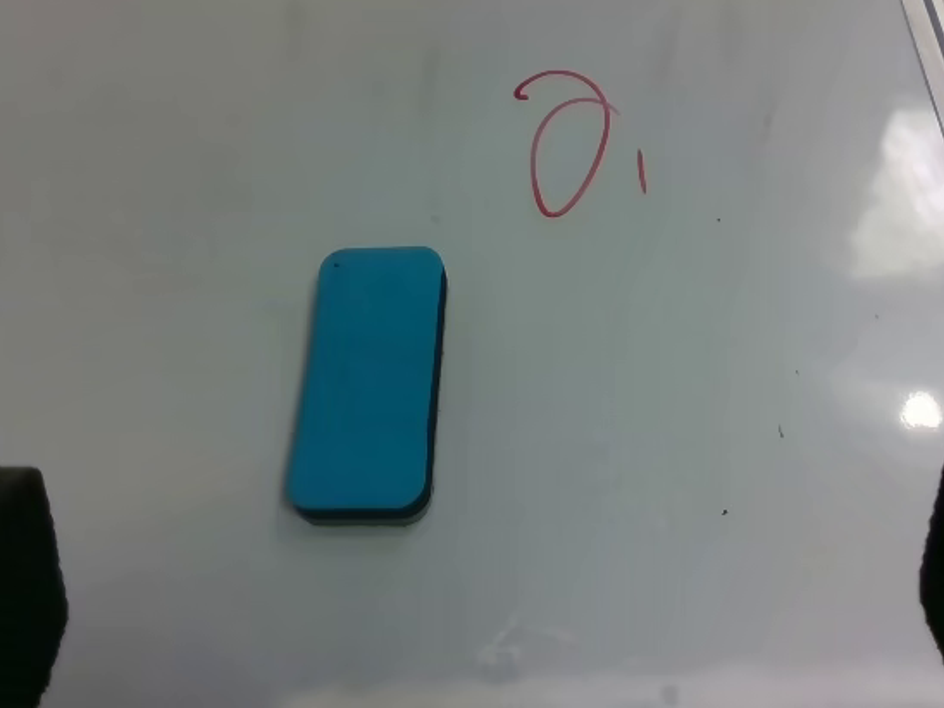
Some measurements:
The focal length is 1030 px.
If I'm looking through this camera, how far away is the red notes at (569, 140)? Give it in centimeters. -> 46.2 centimeters from the camera.
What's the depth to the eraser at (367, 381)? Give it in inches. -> Approximately 15.5 inches.
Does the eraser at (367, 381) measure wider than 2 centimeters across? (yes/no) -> yes
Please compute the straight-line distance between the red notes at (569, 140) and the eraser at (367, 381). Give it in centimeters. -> I get 14.8 centimeters.
